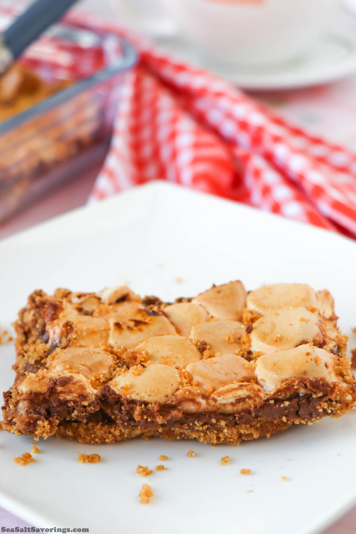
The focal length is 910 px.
Q: What is the real-world size of the golden browned marshmallow at (295, 365) at its longest?
A: I'd say 2 cm.
Q: Need depth of the golden browned marshmallow at (295, 365) from the camera.
A: 24 cm.
